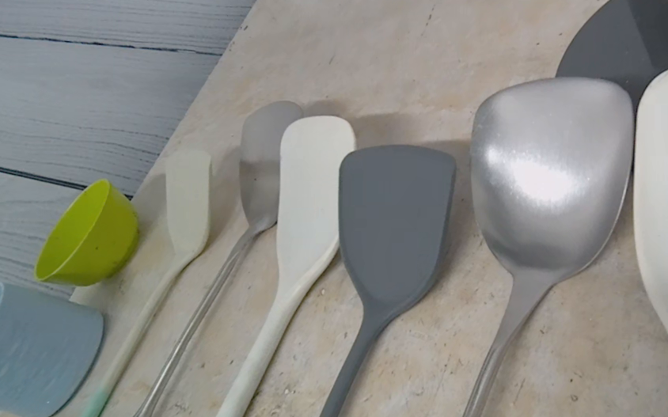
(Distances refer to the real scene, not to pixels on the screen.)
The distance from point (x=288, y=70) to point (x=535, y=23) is 31.3 centimetres.
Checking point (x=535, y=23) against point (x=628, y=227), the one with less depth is point (x=628, y=227).
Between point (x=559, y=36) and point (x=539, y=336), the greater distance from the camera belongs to point (x=559, y=36).
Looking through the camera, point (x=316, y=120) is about 39.0 centimetres away.
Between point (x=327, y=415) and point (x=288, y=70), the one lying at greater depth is point (x=288, y=70).
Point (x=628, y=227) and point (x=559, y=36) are 15.2 centimetres apart.
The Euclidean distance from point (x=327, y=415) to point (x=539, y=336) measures 12.6 centimetres.
